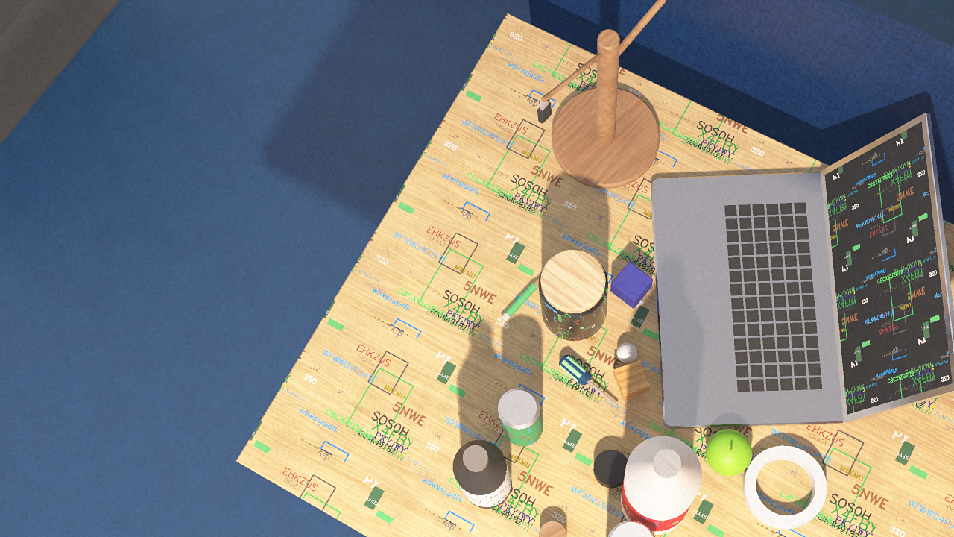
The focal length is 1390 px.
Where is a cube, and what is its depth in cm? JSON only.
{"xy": [631, 285], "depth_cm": 187.7}
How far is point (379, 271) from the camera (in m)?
1.953
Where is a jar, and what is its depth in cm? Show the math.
Location: (573, 294)
Opposite edges: (539, 294), (607, 294)
Size in the image = 607 - 539 = 68 px
True size ~ 8.5 cm
Depth = focal length * true size / size in the image = 1390 * 8.5 / 68 = 173.8 cm
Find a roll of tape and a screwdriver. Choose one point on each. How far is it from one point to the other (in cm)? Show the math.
Roll of tape: at (804, 464), depth ~ 180.6 cm
Screwdriver: at (579, 374), depth ~ 186.6 cm
Difference across the image ~ 30.9 cm
Depth difference = 186.6 - 180.6 = 6.0 cm
Straight-line distance = sqrt(difference across the image**2 + depth difference**2) = sqrt(30.9**2 + 6.0**2) = 31.5 cm
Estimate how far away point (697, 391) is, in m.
1.857
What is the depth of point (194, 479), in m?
2.835
